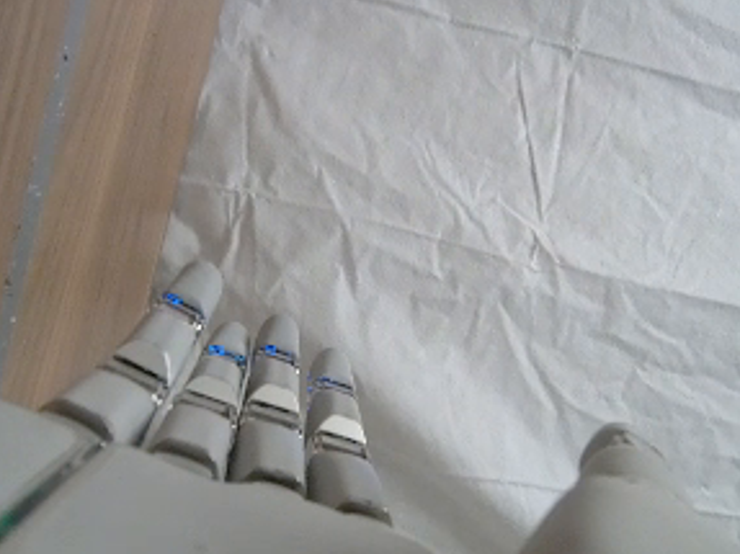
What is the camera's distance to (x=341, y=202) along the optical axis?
1.793 feet

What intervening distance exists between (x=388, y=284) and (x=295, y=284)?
0.09m

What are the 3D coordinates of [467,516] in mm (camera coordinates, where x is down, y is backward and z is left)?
(222, -548, -97)

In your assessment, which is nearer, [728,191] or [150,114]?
[150,114]

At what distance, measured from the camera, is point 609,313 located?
1.907ft

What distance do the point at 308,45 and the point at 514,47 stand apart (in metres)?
0.20

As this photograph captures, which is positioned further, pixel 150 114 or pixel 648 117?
pixel 648 117

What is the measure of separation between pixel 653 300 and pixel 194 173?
18.40 inches

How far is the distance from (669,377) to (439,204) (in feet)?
0.97

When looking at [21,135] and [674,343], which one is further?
[674,343]

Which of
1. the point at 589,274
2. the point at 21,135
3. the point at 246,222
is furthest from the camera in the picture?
the point at 589,274

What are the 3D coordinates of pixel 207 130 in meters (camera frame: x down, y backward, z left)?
(-0.123, -0.544, 0.151)

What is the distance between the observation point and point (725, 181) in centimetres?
60.4

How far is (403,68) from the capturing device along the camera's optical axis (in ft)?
1.89

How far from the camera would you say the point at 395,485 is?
21.46 inches

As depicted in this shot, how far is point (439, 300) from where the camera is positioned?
1.817 feet

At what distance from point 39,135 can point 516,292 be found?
42.3 centimetres

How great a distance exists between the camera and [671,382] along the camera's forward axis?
59.3 centimetres

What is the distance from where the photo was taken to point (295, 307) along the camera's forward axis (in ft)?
1.74

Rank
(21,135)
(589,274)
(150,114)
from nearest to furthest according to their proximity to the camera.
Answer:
(21,135) → (150,114) → (589,274)

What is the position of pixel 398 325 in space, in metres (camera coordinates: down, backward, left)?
(0.046, -0.545, -0.027)

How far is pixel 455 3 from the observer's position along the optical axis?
0.59 meters

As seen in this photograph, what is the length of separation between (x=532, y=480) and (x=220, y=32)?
1.642 feet
